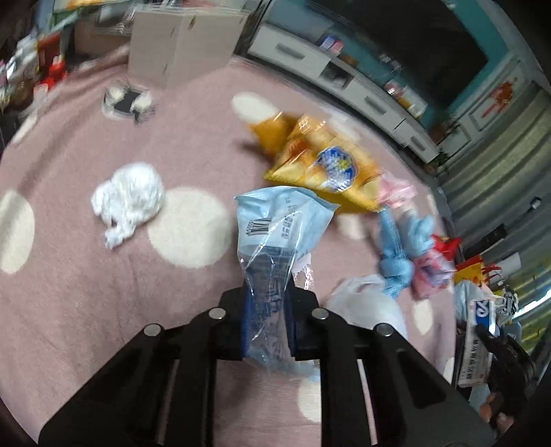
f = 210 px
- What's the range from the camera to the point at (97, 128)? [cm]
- Approx. 15.5 centimeters.
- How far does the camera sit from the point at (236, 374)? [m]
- Approx. 0.119 meters.
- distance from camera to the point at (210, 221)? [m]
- Approx. 0.167 meters.
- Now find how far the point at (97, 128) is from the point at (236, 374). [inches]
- Approx. 10.4 inches.
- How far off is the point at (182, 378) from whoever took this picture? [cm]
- Approx. 4.5 centimeters.
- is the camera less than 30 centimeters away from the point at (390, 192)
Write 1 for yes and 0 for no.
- 1
